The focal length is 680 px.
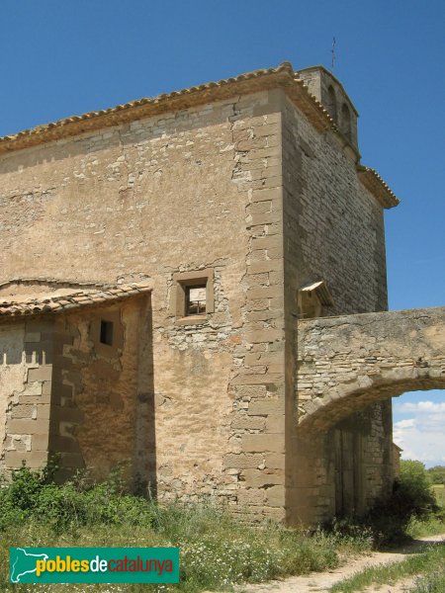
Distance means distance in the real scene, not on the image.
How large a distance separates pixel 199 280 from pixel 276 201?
6.45ft

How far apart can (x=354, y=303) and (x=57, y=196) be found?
6.77m

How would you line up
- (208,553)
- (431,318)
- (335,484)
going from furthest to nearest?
1. (335,484)
2. (431,318)
3. (208,553)

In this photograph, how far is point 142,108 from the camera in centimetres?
1322

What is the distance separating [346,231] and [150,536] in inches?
322

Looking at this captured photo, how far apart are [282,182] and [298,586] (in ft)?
21.2

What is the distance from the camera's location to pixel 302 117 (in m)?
13.0

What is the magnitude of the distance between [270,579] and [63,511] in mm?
3023

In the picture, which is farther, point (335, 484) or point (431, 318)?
point (335, 484)

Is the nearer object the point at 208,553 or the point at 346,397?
the point at 208,553

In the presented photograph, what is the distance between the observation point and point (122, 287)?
1234cm

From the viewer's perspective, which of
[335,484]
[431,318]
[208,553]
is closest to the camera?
[208,553]

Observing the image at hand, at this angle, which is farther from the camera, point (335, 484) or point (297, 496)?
point (335, 484)

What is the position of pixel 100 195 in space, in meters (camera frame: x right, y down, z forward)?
(-2.45, -2.03, 13.58)

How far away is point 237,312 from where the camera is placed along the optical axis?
1155cm

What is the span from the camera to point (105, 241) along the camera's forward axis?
523 inches

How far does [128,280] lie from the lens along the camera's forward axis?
1284 centimetres

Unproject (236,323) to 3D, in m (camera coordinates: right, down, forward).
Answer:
(0.24, 0.46, 11.52)

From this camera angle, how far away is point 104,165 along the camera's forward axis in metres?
13.7

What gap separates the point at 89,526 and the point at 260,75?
8.00m

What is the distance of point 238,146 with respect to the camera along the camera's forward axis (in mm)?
12281

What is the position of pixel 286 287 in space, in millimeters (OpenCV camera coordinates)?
(1073, -158, 11383)

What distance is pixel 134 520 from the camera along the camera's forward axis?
33.0 feet
